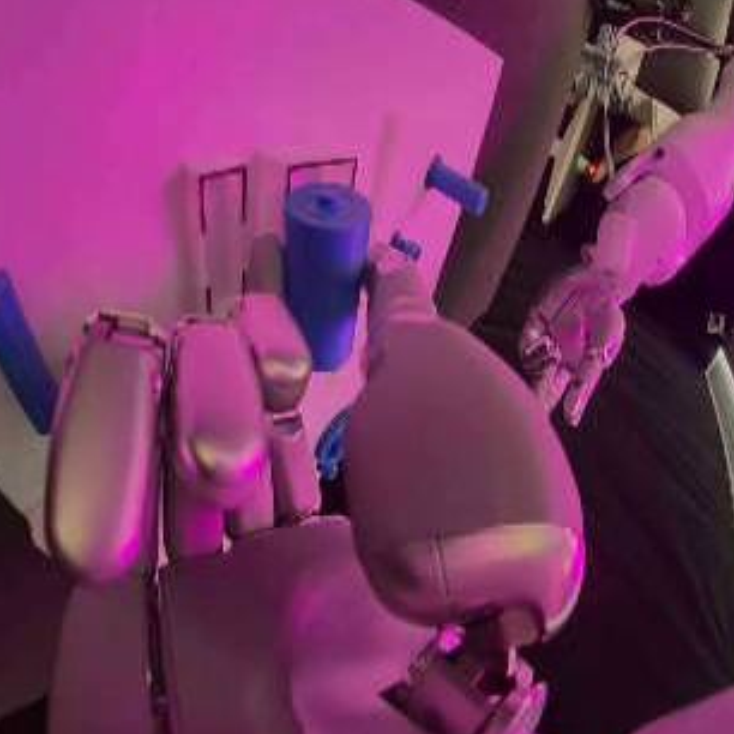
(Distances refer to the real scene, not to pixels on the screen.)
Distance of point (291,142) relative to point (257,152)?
2 cm
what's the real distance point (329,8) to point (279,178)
7 cm
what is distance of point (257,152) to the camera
11 cm
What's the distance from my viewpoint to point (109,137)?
7 cm
